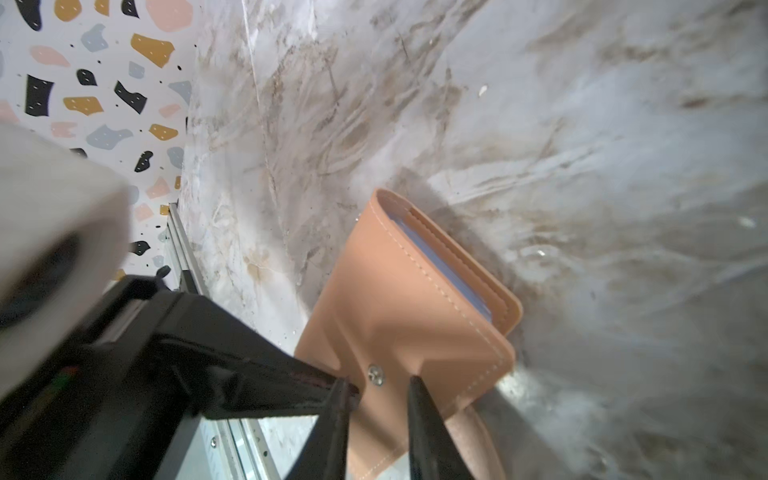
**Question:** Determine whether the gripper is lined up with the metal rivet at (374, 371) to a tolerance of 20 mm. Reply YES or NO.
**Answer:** YES

